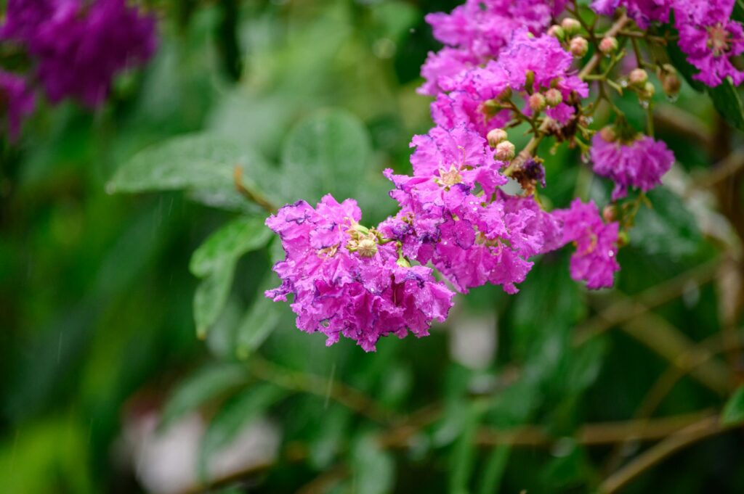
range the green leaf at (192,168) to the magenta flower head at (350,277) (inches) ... 6.9
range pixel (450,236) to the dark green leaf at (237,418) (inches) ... 12.8
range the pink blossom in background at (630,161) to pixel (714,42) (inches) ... 2.3
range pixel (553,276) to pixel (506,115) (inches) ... 7.5
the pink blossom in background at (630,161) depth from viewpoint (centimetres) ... 49.5
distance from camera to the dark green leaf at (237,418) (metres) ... 0.738
